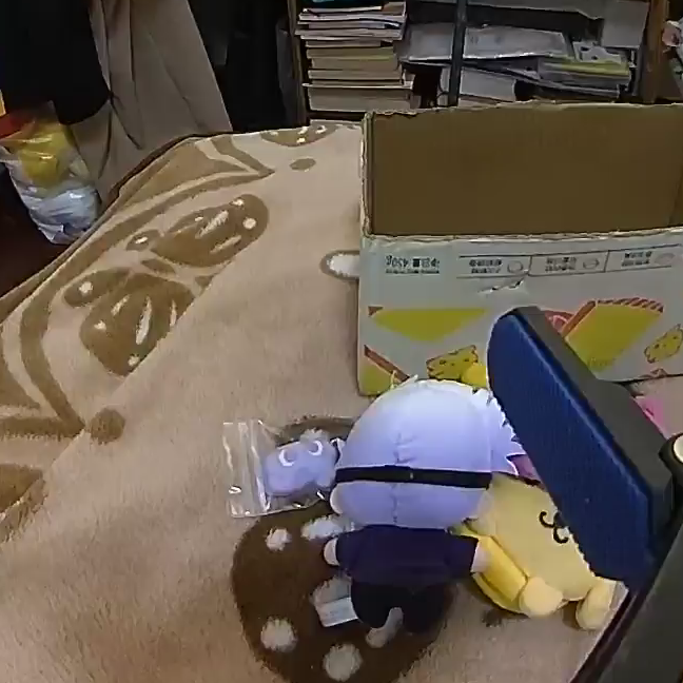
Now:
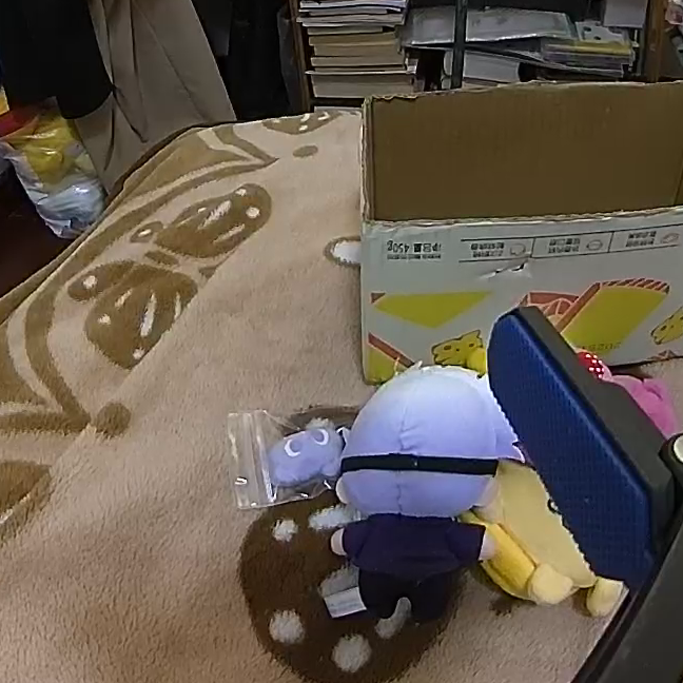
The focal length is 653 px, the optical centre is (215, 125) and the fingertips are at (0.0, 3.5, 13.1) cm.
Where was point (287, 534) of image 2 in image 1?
[280, 543]
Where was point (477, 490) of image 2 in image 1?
[471, 503]
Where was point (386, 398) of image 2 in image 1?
[382, 411]
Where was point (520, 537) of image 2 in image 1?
[512, 549]
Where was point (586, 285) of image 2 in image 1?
[581, 302]
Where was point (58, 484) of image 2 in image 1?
[52, 488]
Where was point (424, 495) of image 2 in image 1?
[419, 507]
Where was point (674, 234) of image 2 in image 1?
[669, 254]
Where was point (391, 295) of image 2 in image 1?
[388, 309]
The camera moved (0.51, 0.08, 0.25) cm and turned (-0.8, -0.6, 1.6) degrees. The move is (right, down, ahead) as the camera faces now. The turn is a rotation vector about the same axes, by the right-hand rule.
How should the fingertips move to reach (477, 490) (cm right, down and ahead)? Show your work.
Same point in image 1: (471, 503)
Lens distortion: too large to triangulate
Depth by eye ≈ 21.1 cm
Right of the camera ≈ 10.3 cm
Down from the camera ≈ 14.3 cm
From the fingertips = (right, down, depth) - fingertips = (10.3, 14.3, 21.1) - (0.0, 3.5, 13.1) = (10.3, 10.8, 8.0) cm
Is that point where the fingertips would close? no
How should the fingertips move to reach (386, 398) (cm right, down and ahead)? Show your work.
Same point in image 1: (382, 411)
Lens distortion: too large to triangulate
Depth by eye ≈ 24.9 cm
Right of the camera ≈ 7.1 cm
Down from the camera ≈ 11.4 cm
From the fingertips = (right, down, depth) - fingertips = (7.1, 11.4, 24.9) - (0.0, 3.5, 13.1) = (7.1, 7.9, 11.8) cm
Is that point where the fingertips would close? no
